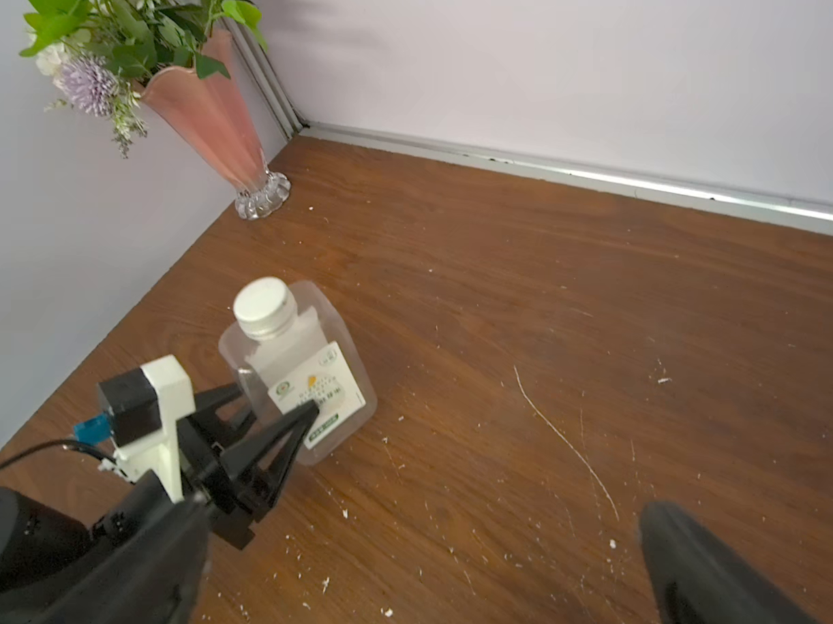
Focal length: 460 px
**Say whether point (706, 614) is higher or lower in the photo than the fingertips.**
lower

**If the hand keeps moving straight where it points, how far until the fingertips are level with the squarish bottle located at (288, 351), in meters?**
0.226 meters

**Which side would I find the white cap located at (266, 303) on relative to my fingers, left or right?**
left

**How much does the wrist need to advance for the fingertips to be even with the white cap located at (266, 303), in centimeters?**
23.0 centimeters

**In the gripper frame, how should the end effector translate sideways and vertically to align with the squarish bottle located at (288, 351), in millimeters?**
left: 92 millimeters and down: 126 millimeters

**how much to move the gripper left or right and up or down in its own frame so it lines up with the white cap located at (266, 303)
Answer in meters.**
left: 0.105 meters and down: 0.088 meters

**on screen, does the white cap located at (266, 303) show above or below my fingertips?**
above

